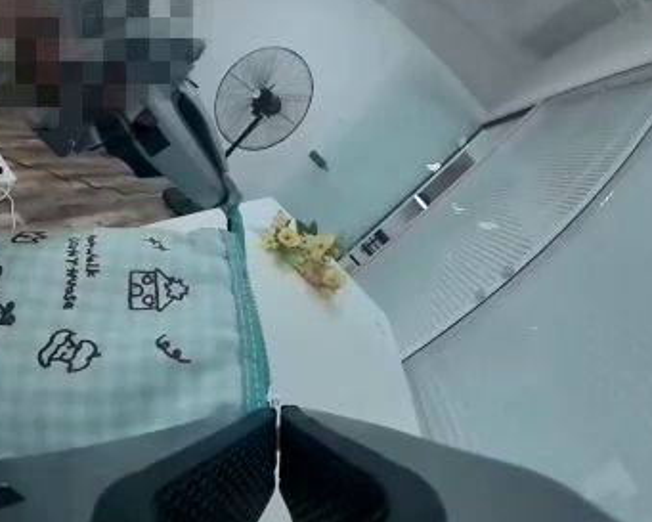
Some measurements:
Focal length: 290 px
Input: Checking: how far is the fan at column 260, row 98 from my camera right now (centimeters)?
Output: around 188.2 cm
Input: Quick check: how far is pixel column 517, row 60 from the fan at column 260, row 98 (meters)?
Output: around 2.498 m
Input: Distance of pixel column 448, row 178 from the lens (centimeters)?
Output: around 257.2 cm
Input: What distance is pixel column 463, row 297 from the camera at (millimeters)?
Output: around 825 mm
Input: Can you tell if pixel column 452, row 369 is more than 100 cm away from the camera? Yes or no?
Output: no
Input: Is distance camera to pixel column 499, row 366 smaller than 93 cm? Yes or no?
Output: yes
